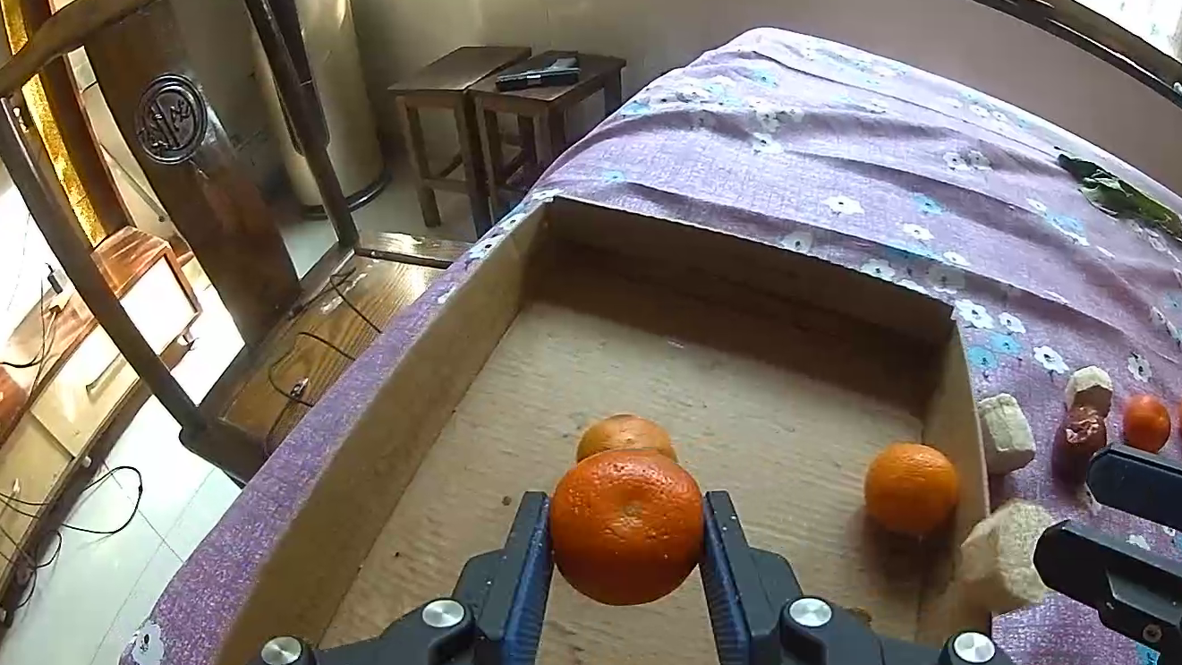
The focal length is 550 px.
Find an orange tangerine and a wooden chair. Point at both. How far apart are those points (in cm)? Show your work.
Orange tangerine: pixel (626, 541), depth ≈ 10.2 cm
Wooden chair: pixel (182, 138), depth ≈ 42.5 cm
Offset across the image ≈ 57.4 cm
Depth offset = 42.5 − 10.2 = 32.3 cm
Distance = √(offset across the image² + depth offset²) = √(57.4² + 32.3²) = 65.9 cm
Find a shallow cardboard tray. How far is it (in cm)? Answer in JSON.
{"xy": [486, 317], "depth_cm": 22.7}
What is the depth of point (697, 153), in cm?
36.8
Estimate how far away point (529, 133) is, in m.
1.420
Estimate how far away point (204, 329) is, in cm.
128.8
